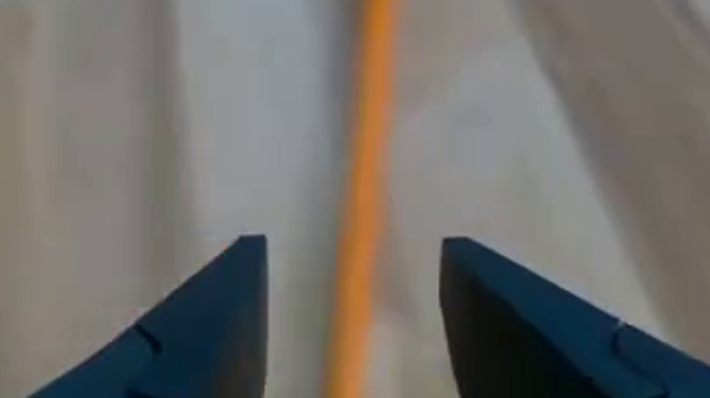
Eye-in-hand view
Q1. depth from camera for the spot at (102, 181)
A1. 7 in

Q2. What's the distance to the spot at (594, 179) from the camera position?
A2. 6 in

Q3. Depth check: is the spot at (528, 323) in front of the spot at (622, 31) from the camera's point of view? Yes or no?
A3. yes

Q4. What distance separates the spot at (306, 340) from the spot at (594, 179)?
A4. 3 in

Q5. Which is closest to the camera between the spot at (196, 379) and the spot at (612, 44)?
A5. the spot at (196, 379)

